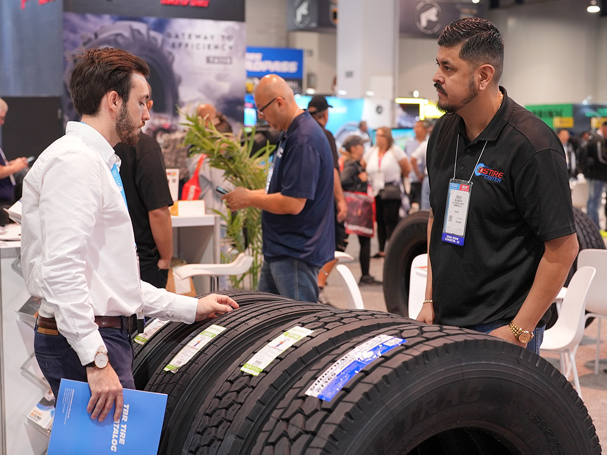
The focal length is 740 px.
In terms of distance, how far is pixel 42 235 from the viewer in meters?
1.66

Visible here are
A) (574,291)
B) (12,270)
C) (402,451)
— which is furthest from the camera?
(574,291)

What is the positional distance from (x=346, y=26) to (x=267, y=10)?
18.3 ft

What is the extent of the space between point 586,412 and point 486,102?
31.4 inches

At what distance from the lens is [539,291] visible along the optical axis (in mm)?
1885

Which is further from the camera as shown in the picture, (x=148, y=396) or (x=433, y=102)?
(x=433, y=102)

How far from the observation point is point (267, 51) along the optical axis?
1999 cm

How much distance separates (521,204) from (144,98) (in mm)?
987

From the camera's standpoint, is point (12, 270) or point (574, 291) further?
point (574, 291)

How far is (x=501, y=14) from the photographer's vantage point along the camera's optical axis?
20.1m

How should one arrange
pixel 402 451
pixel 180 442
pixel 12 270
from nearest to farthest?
pixel 402 451 → pixel 180 442 → pixel 12 270

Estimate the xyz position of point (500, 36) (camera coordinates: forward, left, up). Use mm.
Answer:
(1894, -498, 485)

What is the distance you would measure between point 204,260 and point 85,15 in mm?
3984

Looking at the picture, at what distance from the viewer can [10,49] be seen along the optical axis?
9.07 metres

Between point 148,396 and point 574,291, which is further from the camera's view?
point 574,291

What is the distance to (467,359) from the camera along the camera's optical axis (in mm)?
1499

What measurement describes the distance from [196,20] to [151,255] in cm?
520

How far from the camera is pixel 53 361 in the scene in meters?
1.77

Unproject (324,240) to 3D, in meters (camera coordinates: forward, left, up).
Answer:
(3.74, -0.11, -0.07)

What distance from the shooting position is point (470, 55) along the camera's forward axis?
1.88 metres

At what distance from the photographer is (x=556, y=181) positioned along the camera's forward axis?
1841mm

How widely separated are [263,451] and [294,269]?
229 centimetres

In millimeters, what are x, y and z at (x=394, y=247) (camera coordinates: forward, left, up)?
(5455, -663, -146)
